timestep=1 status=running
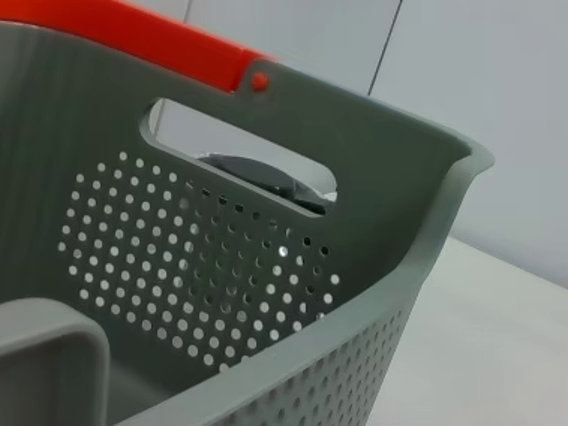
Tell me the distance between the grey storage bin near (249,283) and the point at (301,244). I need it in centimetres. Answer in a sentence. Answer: The Euclidean distance from the grey storage bin near (249,283) to the point at (301,244) measures 3.6 cm.
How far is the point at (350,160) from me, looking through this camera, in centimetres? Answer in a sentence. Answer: The point at (350,160) lies at roughly 41.6 cm from the camera.
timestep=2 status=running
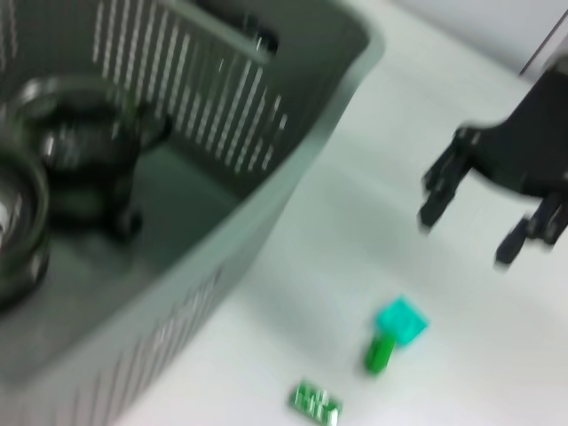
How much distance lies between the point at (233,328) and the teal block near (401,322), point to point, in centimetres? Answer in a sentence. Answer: Between the point at (233,328) and the teal block near (401,322), the distance is 12.8 cm.
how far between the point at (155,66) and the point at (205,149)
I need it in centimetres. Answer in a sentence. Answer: The estimated distance from the point at (205,149) to the point at (155,66) is 7.3 cm.
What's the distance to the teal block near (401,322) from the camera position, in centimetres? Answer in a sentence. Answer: The camera depth at the teal block near (401,322) is 40.6 cm.
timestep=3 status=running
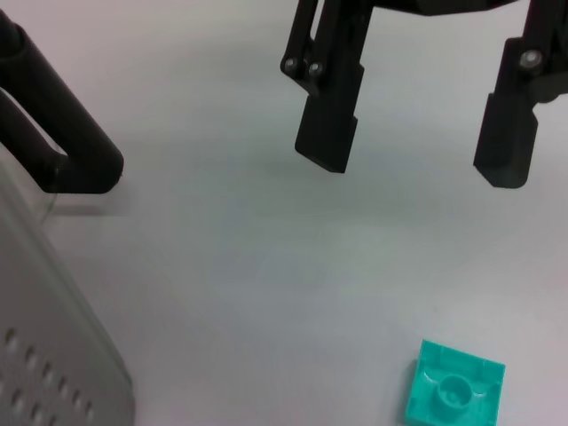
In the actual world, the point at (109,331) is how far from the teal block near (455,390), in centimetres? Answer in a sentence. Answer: distance from the point at (109,331) to the teal block near (455,390) is roughly 14.5 cm
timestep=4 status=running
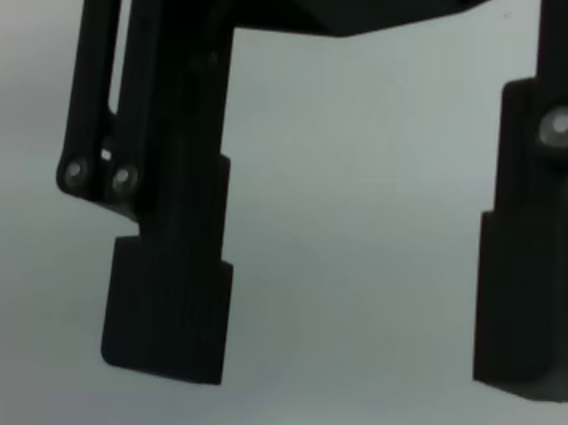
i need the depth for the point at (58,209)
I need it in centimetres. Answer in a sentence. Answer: Seen from the camera, the point at (58,209) lies at a depth of 29.1 cm.
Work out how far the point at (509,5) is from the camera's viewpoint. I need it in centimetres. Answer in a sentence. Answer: Looking through the camera, the point at (509,5) is about 34.3 cm away.
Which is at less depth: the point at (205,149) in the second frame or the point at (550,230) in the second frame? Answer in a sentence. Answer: In the comparison between the point at (205,149) in the second frame and the point at (550,230) in the second frame, the closer to the camera is the point at (550,230) in the second frame.
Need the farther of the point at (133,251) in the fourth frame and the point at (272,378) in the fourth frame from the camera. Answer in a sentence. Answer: Of the point at (133,251) in the fourth frame and the point at (272,378) in the fourth frame, the more distant from the viewpoint is the point at (272,378) in the fourth frame.
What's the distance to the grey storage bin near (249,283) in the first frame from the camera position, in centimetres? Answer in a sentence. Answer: The grey storage bin near (249,283) in the first frame appears at a camera distance of 45.0 cm.
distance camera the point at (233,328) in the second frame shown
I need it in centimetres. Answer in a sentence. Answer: Looking through the camera, the point at (233,328) in the second frame shown is about 36.7 cm away.
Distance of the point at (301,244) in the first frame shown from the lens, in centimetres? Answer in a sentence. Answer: From the look of it, the point at (301,244) in the first frame shown is 43.4 cm from the camera.
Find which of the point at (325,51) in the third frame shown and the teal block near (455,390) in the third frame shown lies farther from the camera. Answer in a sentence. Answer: In terms of distance to the camera, between the point at (325,51) in the third frame shown and the teal block near (455,390) in the third frame shown the larger belongs to the teal block near (455,390) in the third frame shown.
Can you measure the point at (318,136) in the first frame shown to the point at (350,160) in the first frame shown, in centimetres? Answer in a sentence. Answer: The distance separating the point at (318,136) in the first frame shown and the point at (350,160) in the first frame shown is roughly 2.0 cm.
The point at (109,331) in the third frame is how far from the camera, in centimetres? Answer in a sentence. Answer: The point at (109,331) in the third frame lies at roughly 23.8 cm from the camera.
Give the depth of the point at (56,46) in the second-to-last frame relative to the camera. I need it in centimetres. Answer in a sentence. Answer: The point at (56,46) in the second-to-last frame appears at a camera distance of 36.3 cm.
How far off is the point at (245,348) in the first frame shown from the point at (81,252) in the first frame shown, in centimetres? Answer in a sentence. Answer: From the point at (81,252) in the first frame shown to the point at (245,348) in the first frame shown it is 10.5 cm.
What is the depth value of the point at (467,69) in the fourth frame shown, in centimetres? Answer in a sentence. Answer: The point at (467,69) in the fourth frame shown has a depth from the camera of 32.3 cm.
